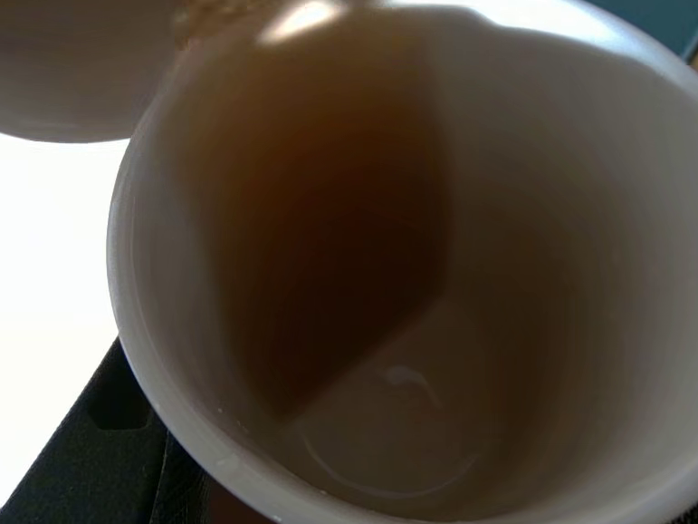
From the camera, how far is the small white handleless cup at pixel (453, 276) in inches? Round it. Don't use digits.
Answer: Five inches.
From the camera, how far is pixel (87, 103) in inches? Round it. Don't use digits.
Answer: Eight inches.
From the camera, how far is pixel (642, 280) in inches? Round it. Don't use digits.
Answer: Four inches.
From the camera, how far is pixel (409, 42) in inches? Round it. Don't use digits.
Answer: Four inches.
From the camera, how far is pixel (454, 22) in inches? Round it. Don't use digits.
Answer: Three inches.
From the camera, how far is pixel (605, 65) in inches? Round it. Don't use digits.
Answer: Three inches.
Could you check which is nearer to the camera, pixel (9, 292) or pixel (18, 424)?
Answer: Pixel (9, 292).
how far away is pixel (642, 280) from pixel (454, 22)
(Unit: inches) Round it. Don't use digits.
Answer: Two inches.
